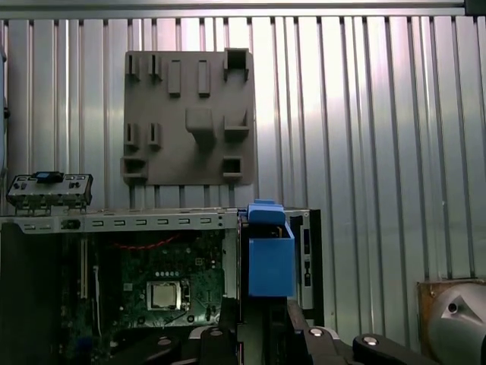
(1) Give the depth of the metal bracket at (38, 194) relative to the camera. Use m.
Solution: As far as I can tell, the metal bracket at (38, 194) is 0.339 m from the camera.
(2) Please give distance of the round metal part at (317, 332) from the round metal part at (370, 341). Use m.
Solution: The direct distance between the round metal part at (317, 332) and the round metal part at (370, 341) works out to 0.018 m.
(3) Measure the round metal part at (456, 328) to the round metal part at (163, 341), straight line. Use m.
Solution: The 3D distance between the round metal part at (456, 328) and the round metal part at (163, 341) comes to 0.497 m.
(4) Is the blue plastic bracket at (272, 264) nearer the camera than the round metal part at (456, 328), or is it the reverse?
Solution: Between the blue plastic bracket at (272, 264) and the round metal part at (456, 328), the one closer to the camera is the blue plastic bracket.
